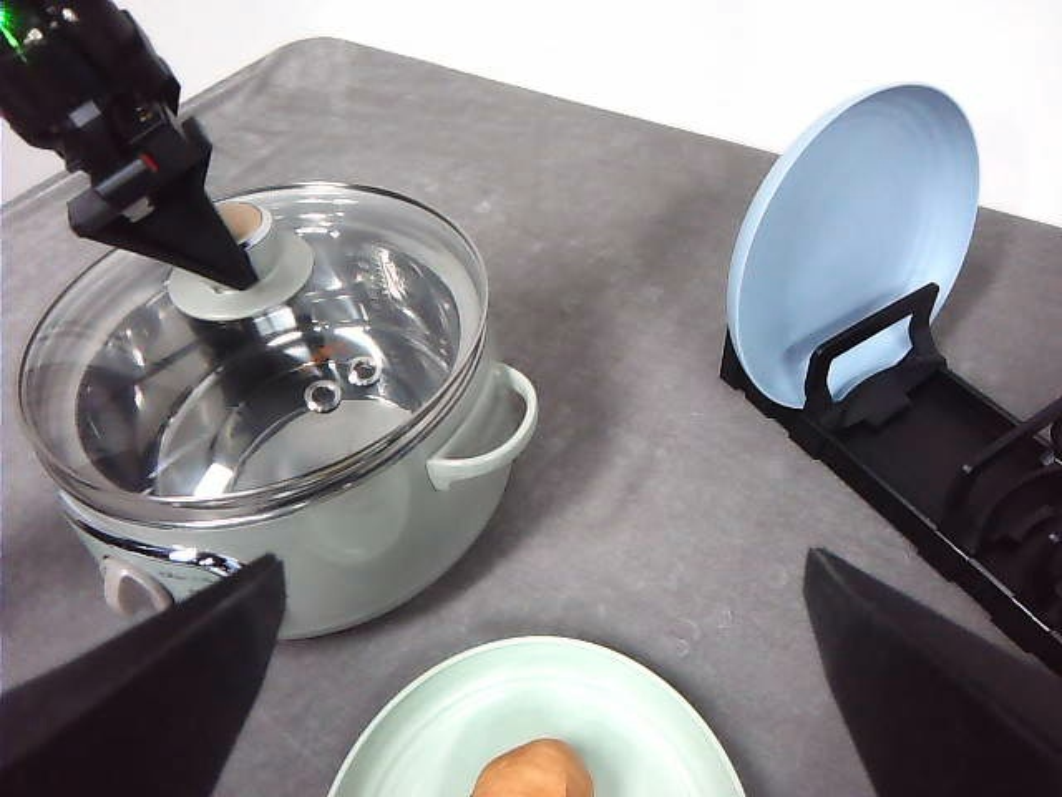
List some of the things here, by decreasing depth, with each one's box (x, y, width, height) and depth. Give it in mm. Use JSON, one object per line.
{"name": "gray pot", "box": [20, 183, 518, 455], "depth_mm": 520}
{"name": "light blue plate", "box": [727, 85, 252, 322], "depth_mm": 478}
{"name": "black dish rack", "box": [720, 284, 342, 390], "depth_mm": 455}
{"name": "light green plate", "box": [329, 638, 414, 159], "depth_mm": 383}

